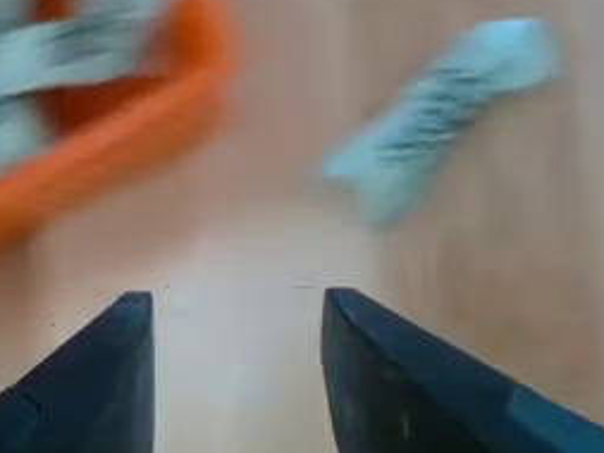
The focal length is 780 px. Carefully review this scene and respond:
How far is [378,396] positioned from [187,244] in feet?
0.37

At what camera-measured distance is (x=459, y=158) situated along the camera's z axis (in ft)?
0.60

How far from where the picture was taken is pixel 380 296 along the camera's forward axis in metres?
0.18

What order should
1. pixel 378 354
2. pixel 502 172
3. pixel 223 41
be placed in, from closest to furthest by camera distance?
pixel 378 354
pixel 223 41
pixel 502 172

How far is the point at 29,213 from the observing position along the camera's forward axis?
168 millimetres

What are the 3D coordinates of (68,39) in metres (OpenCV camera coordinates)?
(-0.055, -0.044, 0.176)

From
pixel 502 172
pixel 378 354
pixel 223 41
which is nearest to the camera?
pixel 378 354

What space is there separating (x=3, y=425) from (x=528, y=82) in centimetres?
14.0

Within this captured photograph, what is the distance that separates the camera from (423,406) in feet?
0.25

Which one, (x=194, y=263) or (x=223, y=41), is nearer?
(x=223, y=41)

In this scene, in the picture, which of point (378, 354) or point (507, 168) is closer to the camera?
point (378, 354)

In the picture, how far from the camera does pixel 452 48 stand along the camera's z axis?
0.610ft

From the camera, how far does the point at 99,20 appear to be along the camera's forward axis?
180 mm

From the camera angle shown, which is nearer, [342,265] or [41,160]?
[41,160]

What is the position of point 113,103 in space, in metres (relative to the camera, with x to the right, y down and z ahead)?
(-0.049, -0.032, 0.193)

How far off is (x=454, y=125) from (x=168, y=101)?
6.9 centimetres

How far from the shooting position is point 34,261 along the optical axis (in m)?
0.20

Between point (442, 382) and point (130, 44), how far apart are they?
126 mm

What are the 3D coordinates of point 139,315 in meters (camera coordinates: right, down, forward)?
(-0.020, 0.011, 0.093)

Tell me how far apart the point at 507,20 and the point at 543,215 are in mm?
45

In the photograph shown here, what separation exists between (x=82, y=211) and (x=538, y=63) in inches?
4.53

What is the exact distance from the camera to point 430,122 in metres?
0.17

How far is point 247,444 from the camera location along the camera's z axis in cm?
18.4
